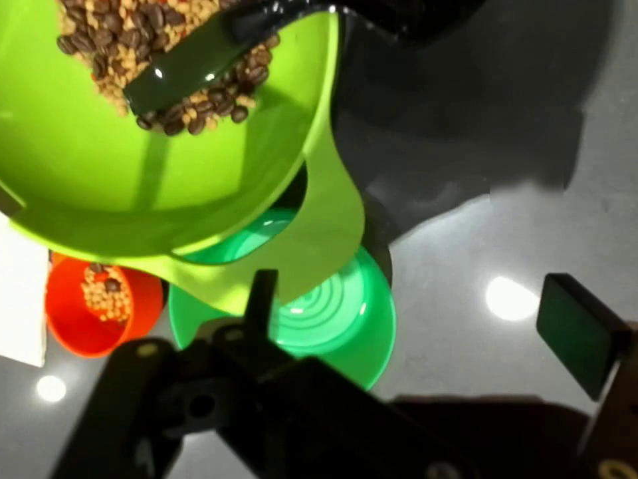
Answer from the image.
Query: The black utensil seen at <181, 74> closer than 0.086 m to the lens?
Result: No.
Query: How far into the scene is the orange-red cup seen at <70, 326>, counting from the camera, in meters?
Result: 0.304 m.
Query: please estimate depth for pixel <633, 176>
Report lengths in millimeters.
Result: 248 mm.
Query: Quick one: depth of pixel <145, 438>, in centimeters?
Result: 8.4 cm.
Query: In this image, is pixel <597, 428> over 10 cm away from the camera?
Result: No.
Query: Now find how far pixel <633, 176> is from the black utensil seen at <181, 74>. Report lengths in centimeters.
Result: 22.6 cm.
